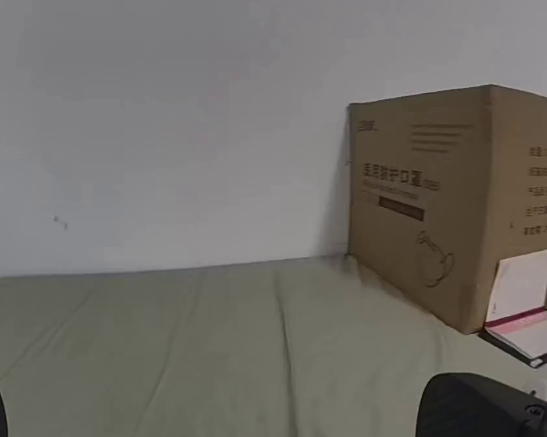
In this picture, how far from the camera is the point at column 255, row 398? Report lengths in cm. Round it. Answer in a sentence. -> The point at column 255, row 398 lies at roughly 53 centimeters from the camera.
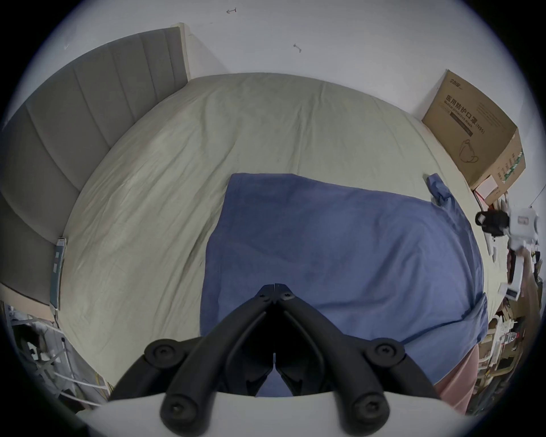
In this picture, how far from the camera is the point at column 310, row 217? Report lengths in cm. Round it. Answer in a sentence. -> The point at column 310, row 217 lies at roughly 21 centimeters from the camera.
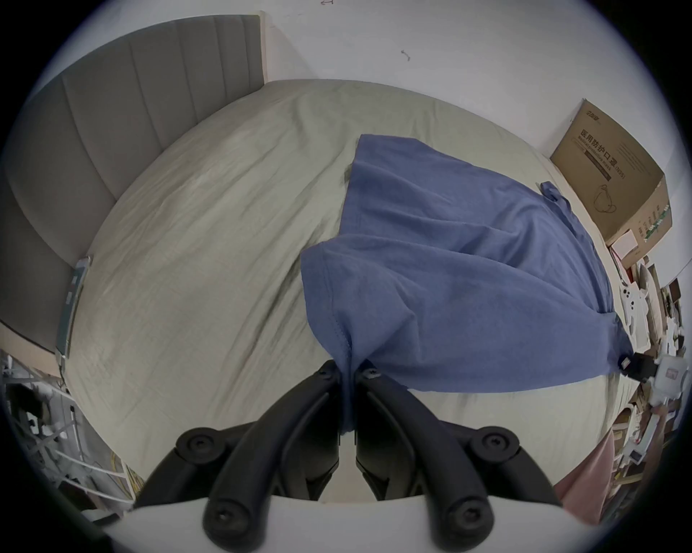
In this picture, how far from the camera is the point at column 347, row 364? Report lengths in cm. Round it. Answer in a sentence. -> The point at column 347, row 364 lies at roughly 10 centimeters from the camera.
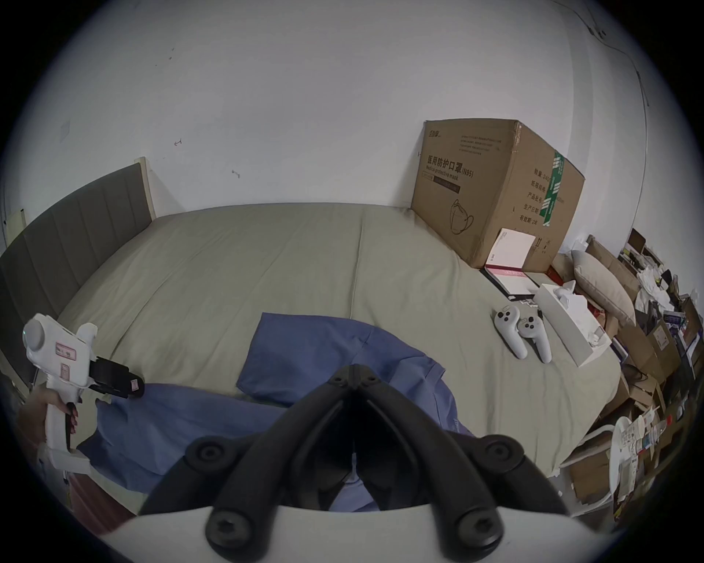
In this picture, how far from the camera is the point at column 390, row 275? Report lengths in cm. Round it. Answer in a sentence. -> The point at column 390, row 275 lies at roughly 52 centimeters from the camera.
